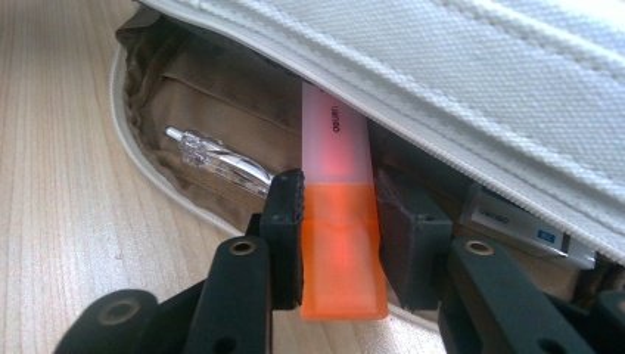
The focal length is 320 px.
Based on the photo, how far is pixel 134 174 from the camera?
14.2cm

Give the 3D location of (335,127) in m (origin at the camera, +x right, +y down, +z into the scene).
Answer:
(0.007, -0.016, 0.102)

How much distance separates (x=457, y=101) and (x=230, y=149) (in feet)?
0.289

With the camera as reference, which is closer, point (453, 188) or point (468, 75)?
point (468, 75)

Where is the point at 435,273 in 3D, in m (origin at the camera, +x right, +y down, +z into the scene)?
(0.028, 0.022, 0.071)

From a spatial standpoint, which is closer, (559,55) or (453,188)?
(559,55)

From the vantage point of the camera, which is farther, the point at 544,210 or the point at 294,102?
the point at 294,102

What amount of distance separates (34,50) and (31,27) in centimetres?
1.7

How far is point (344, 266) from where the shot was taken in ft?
0.261

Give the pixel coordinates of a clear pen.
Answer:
[215,161]

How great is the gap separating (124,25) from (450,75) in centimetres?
13.8

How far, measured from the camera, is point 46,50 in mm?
167

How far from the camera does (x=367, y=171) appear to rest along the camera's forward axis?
94 millimetres

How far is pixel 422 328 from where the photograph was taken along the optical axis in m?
0.120

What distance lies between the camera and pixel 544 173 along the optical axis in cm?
6.9

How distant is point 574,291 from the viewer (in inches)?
4.59

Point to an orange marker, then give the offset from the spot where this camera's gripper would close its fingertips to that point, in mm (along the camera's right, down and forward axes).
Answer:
[339,251], offset (-2, 12, -31)

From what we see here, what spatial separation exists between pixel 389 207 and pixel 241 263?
3.9cm

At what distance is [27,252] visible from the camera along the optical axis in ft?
0.425
